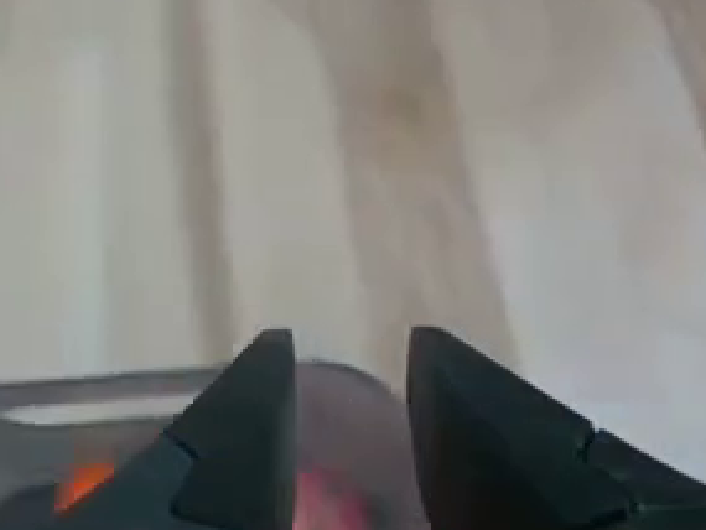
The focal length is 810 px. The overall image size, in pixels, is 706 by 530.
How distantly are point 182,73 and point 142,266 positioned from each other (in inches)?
3.21

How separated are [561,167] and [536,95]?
3.1 cm

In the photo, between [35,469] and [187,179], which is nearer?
[35,469]

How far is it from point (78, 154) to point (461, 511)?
9.48 inches

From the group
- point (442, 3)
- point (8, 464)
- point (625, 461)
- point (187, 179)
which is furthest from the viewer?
point (442, 3)

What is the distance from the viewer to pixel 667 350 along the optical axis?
270 mm

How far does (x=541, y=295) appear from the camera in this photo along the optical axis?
0.275 meters

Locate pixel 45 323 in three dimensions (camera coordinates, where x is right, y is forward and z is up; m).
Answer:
(-0.103, 0.264, -0.020)

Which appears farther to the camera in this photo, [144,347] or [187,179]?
[187,179]

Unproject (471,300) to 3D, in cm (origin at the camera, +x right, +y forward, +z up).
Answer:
(3.9, 27.4, -1.2)

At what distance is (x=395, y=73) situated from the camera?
308 mm

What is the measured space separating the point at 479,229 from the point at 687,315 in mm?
72

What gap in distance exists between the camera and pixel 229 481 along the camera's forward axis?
66mm

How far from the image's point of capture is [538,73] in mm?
311

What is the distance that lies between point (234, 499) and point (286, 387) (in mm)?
25

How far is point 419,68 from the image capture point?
310 mm

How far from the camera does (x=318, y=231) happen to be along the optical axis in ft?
0.923

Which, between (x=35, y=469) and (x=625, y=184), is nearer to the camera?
(x=35, y=469)

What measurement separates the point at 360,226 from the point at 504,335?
60 mm

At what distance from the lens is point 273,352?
97 mm

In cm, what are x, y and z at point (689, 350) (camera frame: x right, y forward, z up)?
(10.7, 27.1, -2.7)

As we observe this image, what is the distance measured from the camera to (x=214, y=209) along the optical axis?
0.283 meters

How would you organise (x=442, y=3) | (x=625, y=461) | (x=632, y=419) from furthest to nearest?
(x=442, y=3) > (x=632, y=419) > (x=625, y=461)
